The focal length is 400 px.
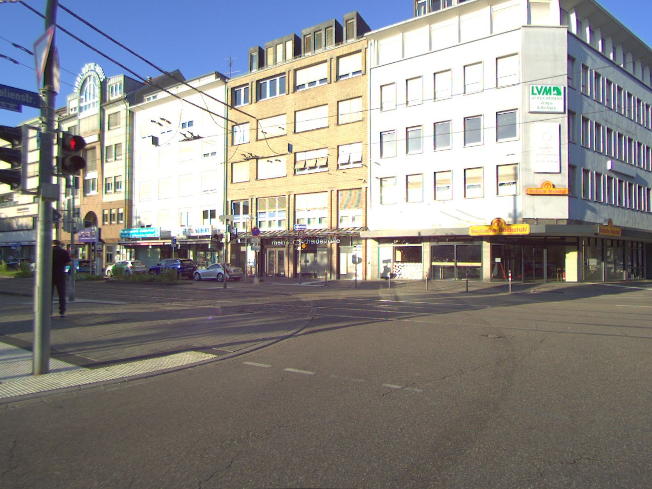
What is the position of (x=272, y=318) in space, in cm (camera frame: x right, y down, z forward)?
(-121, 159, 894)

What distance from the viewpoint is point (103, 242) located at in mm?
43051

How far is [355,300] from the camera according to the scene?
12655 mm

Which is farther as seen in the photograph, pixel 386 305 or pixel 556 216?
pixel 556 216

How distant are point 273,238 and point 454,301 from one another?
68.8 ft

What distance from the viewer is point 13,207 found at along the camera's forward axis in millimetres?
52384

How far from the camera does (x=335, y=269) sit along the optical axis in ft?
96.0

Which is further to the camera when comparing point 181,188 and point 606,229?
point 181,188

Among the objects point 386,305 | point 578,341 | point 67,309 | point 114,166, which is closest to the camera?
point 578,341

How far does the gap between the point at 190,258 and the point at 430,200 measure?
59.8 feet

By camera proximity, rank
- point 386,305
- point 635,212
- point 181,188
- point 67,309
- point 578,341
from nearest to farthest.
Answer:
1. point 578,341
2. point 67,309
3. point 386,305
4. point 635,212
5. point 181,188

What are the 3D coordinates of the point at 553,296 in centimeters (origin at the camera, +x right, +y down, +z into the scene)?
(816, 180, 1484)

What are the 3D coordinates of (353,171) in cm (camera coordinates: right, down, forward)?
(190, -493, 2852)

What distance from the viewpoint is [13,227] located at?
52334mm

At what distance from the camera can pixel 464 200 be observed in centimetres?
2485

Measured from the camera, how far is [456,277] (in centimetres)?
2396

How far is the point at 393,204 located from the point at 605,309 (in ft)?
54.1

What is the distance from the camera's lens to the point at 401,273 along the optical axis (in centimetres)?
2656

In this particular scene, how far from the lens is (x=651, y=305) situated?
1218 centimetres

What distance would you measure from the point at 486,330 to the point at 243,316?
5105 millimetres

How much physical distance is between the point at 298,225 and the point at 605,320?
18.3 m

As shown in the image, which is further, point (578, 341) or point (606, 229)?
point (606, 229)

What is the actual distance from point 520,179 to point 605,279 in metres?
7.50
